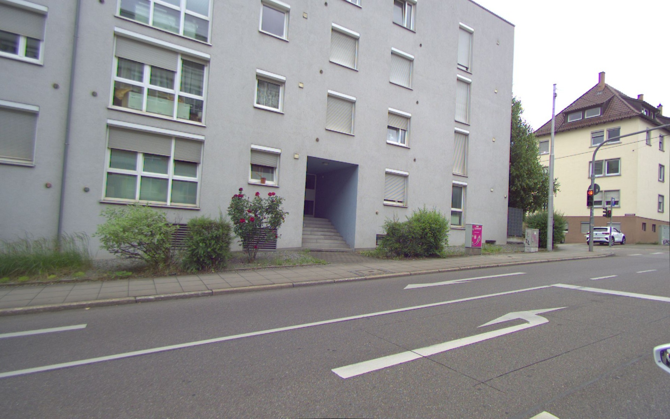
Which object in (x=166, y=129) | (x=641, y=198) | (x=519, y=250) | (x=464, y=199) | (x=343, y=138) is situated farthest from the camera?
(x=641, y=198)

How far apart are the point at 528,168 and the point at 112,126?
72.6ft

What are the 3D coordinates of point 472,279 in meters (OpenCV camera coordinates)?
(3.49, 1.68, 8.89)

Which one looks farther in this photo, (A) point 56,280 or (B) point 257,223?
(B) point 257,223

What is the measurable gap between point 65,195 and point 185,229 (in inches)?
150

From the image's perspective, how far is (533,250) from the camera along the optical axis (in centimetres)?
1589

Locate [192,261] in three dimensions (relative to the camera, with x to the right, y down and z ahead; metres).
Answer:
(-3.86, 1.27, 9.14)

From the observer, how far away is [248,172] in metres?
12.8

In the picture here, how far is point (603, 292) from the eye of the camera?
706 centimetres

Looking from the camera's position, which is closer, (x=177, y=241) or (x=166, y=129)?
(x=177, y=241)

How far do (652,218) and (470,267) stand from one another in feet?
113

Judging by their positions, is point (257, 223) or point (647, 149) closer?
point (257, 223)

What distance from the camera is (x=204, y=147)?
38.6 feet

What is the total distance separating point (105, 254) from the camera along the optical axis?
10341 millimetres

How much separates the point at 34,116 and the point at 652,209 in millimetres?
45724

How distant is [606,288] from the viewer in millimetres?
7479

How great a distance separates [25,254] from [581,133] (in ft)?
140

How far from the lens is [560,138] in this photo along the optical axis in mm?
36553

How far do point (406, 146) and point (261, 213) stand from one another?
874cm

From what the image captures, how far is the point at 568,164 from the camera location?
35.7 metres

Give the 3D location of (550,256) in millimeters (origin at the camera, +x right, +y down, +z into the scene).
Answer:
(8884, 1790, 14327)

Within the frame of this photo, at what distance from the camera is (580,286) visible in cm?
779

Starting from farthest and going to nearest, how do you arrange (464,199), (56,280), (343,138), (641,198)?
(641,198) → (464,199) → (343,138) → (56,280)
